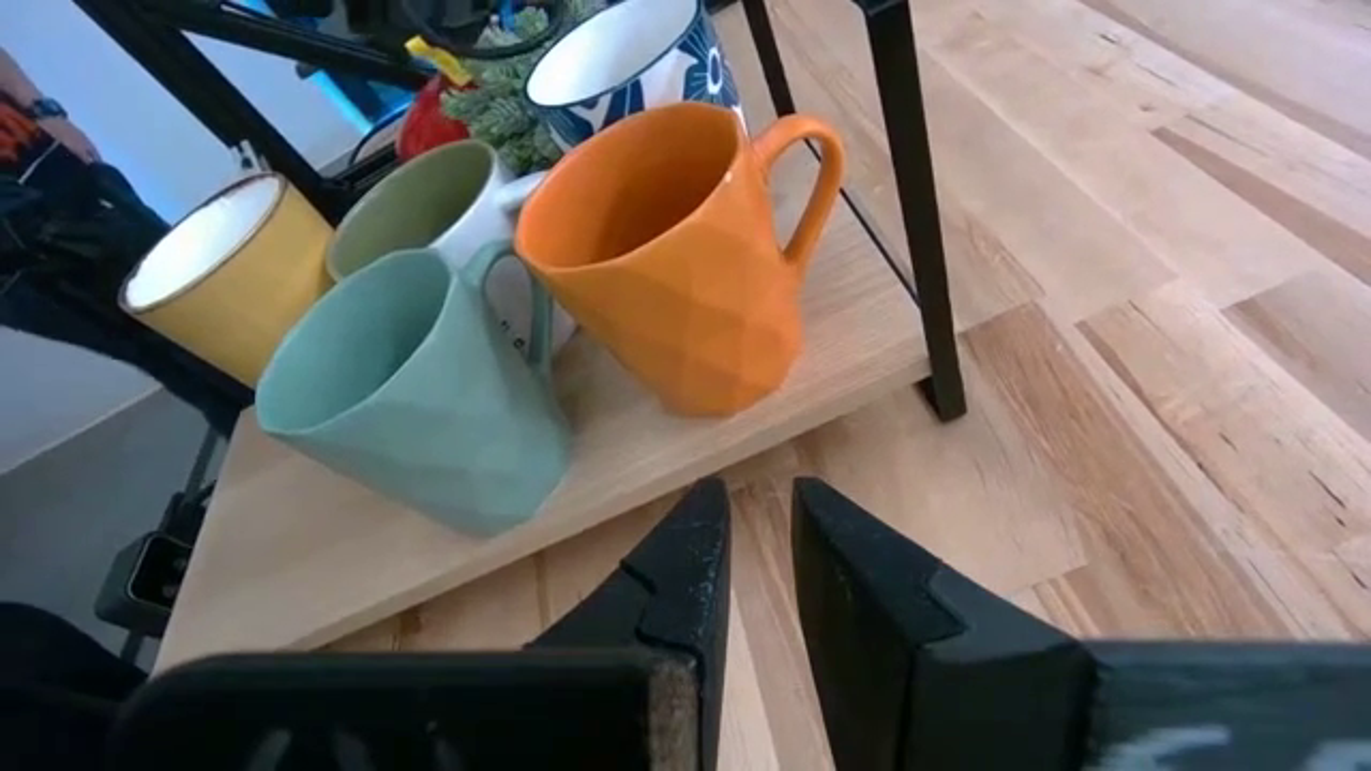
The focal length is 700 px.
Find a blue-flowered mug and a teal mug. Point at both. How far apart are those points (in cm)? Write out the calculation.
Blue-flowered mug: at (622, 84), depth ≈ 26.4 cm
Teal mug: at (401, 395), depth ≈ 22.6 cm
Offset in the image plane ≈ 13.6 cm
Depth offset = 26.4 - 22.6 = 3.8 cm
Total distance = √(offset in the image plane² + depth offset²) = √(13.6² + 3.8²) = 14.1 cm
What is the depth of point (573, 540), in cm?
33.9
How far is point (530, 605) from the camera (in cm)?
32.7
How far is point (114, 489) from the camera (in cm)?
243.7
